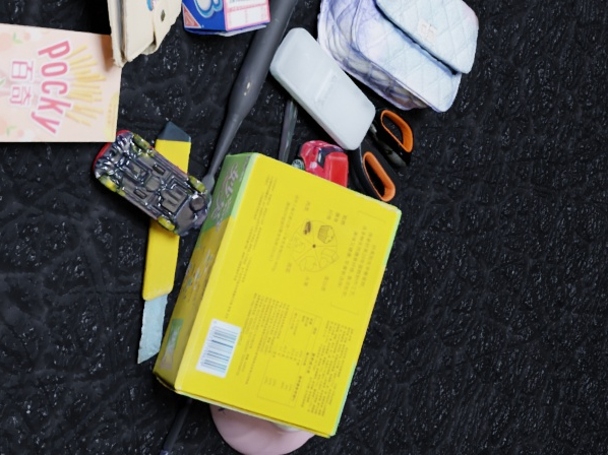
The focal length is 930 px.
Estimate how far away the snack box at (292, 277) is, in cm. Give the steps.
Edges: (315, 175), (236, 412)
Physical size ≈ 22.0 cm
Size in pixels = √((315 - 236)² + (412 - 175)²) = 250 px
Depth = focal length · physical size / size in pixels = 930 · 22.0 / 250 = 81.8 cm
